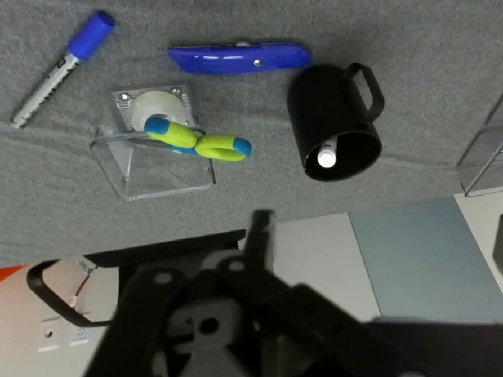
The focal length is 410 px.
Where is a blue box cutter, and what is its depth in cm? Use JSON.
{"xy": [239, 58], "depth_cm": 40.6}
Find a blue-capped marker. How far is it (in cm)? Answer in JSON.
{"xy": [62, 69], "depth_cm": 37.2}
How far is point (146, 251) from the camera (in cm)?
125.9
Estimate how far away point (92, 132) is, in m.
0.463
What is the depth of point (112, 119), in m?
0.433
